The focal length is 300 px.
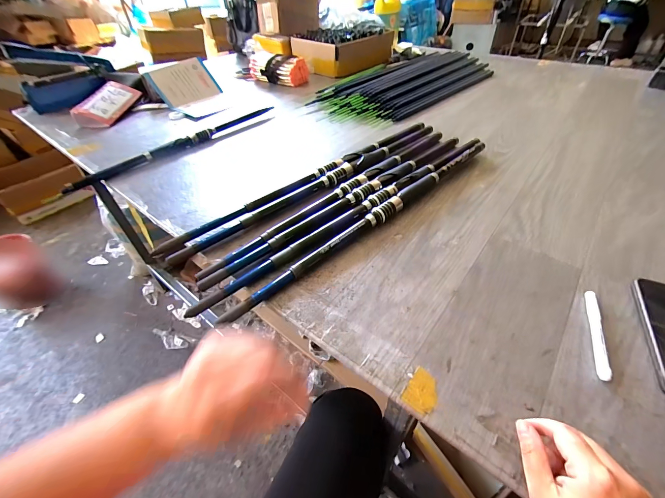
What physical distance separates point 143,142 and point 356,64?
819 millimetres

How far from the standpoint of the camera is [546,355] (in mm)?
339

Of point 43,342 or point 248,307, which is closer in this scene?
point 248,307

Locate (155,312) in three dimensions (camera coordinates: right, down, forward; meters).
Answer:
(-0.769, 0.277, 1.298)

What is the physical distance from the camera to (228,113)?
2.975 feet

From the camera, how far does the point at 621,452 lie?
0.885ft

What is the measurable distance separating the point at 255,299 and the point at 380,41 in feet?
4.030

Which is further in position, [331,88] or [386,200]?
[331,88]

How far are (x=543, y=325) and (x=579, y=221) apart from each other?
25.0 centimetres

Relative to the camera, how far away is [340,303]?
15.87 inches

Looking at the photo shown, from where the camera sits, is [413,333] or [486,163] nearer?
[413,333]

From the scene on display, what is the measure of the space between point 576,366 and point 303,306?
12.59 inches

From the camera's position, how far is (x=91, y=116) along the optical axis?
2.821 ft

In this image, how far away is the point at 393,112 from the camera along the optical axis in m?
0.837

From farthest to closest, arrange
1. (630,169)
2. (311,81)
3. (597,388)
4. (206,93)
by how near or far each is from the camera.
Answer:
(311,81) → (206,93) → (630,169) → (597,388)

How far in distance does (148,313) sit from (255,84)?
1.053 m

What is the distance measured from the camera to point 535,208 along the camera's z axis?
53.4 centimetres

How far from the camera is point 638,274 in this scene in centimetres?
41.8

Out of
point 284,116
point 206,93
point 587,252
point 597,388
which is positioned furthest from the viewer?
point 206,93

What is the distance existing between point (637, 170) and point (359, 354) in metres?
0.702

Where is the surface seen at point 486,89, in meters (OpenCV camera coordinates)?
(0.505, -0.523, 0.979)

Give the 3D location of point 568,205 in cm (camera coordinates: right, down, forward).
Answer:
(42.3, -7.9, 53.7)

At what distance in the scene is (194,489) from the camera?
88.0 cm
